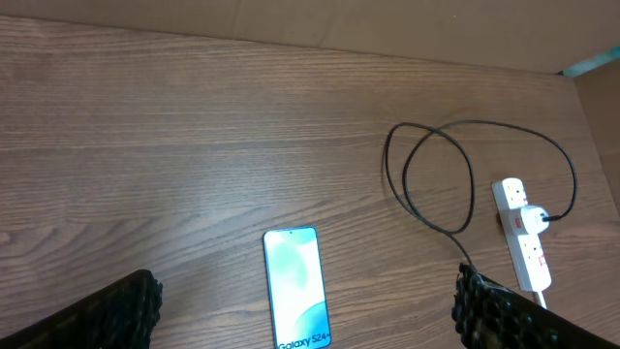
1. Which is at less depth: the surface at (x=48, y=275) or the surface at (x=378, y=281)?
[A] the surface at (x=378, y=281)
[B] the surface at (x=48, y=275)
[B]
